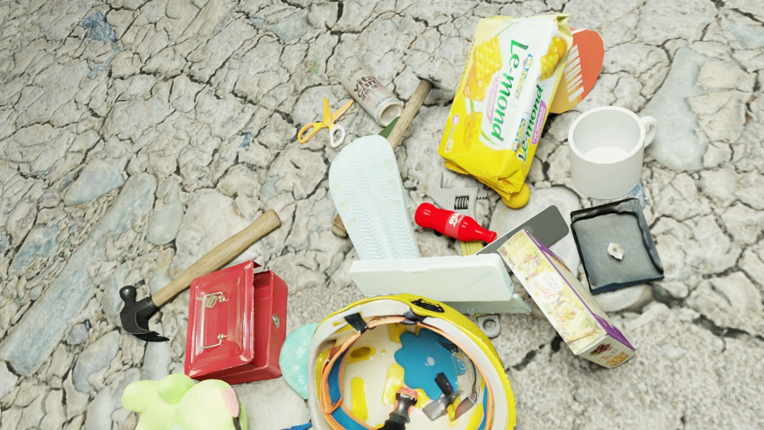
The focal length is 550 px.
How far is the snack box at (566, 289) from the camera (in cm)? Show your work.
Endpoints: (511, 236), (616, 366)
True size ≈ 19.1 cm
Apparent size = √((616 - 511)² + (366 - 236)²) = 167 px
Distance = focal length × true size / apparent size = 550 × 19.1 / 167 = 62.9 cm
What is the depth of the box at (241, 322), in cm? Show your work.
Endpoints: (235, 265), (235, 384)
True size ≈ 17.6 cm
Apparent size = 384 - 265 = 119 px
Distance = focal length × true size / apparent size = 550 × 17.6 / 119 = 81.3 cm
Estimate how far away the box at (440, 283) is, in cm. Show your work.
Endpoints: (354, 282), (512, 282)
True size ≈ 19.6 cm
Apparent size = 512 - 354 = 158 px
Distance = focal length × true size / apparent size = 550 × 19.6 / 158 = 68.2 cm
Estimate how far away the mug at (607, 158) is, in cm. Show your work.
Endpoints: (612, 106), (612, 199)
True size ≈ 12.5 cm
Apparent size = 199 - 106 = 93 px
Distance = focal length × true size / apparent size = 550 × 12.5 / 93 = 73.9 cm
